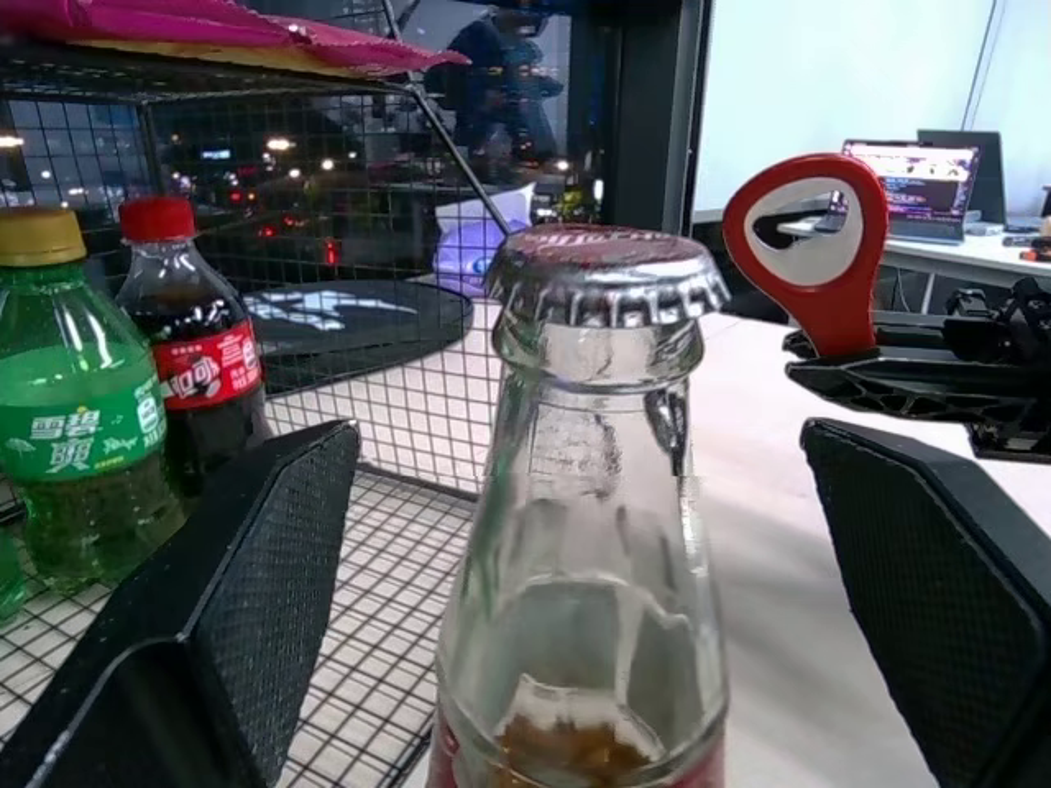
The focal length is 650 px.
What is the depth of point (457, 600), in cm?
11.1
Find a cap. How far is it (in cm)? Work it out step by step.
Pixel: (570, 274)
Edge pixels: (488, 269), (723, 283)
Apparent size = sqrt((723 - 488)^2 + (283 - 269)^2) = 235 px
True size: about 3.1 cm
Depth = focal length * true size / apparent size = 650 * 3.1 / 235 = 8.6 cm
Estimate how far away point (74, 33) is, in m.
0.15
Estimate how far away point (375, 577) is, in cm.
28.9
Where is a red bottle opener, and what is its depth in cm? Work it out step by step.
Pixel: (823, 278)
Edge pixels: (731, 255), (881, 255)
Apparent size = 881 - 731 = 150 px
True size: about 4.8 cm
Depth = focal length * true size / apparent size = 650 * 4.8 / 150 = 20.8 cm
